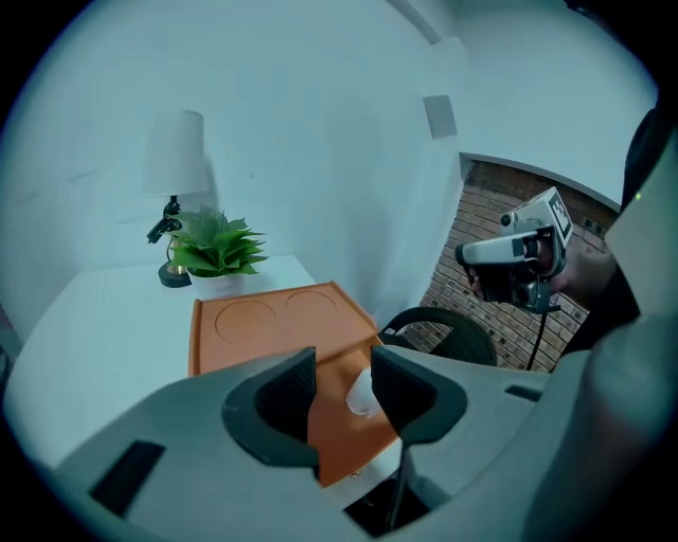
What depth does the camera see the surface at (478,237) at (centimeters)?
75.8
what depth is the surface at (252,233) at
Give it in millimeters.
256
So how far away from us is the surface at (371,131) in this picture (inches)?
20.3
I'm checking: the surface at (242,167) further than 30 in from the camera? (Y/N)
N.
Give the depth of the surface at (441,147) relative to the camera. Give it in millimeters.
672
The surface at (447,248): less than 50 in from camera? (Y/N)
Y.
